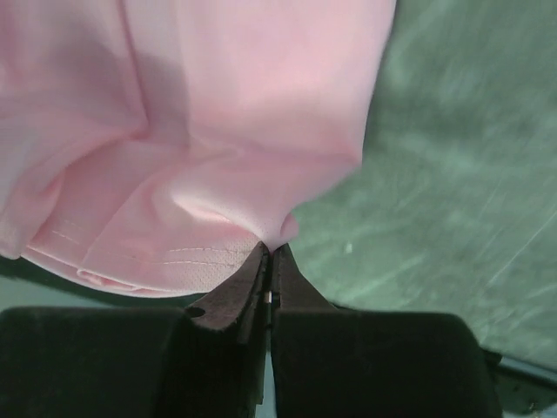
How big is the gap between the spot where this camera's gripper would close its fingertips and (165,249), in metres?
0.053

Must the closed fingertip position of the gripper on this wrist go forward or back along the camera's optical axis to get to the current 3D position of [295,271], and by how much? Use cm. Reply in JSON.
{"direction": "back", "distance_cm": 4.2}

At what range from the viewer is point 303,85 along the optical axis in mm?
191

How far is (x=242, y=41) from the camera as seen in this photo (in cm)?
18.3

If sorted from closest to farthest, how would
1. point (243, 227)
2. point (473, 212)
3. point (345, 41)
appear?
point (243, 227)
point (345, 41)
point (473, 212)

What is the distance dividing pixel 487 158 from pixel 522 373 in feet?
0.843

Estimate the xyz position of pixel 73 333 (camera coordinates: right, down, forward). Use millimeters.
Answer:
(-20, 12, 32)

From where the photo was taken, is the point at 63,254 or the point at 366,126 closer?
the point at 63,254

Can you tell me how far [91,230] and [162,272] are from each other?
4.7cm

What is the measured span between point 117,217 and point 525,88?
0.724 feet

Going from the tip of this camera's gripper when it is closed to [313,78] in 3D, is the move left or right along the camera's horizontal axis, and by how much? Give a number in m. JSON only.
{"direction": "right", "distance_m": 0.021}

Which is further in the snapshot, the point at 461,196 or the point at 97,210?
the point at 461,196

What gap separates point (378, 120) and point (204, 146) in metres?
0.107

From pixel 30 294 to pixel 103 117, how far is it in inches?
12.76

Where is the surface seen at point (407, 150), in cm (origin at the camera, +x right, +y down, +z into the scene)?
(7.5, -3.5, 21.0)

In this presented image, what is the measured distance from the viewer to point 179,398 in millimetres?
35

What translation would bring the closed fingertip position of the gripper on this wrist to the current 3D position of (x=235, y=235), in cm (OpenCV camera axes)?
(-1.7, -0.6, 0.4)

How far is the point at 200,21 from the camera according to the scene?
0.180 m

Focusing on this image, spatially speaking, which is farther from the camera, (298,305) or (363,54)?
(363,54)

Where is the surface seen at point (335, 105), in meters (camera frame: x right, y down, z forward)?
(0.028, -0.057, 0.192)

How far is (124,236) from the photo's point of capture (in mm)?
167

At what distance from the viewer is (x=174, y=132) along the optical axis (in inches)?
8.65

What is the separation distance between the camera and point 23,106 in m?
0.202

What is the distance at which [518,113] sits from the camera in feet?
0.606

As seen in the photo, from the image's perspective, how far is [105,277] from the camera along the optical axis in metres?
0.158

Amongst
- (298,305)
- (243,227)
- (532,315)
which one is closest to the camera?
(298,305)

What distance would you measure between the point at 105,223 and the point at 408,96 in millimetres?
175
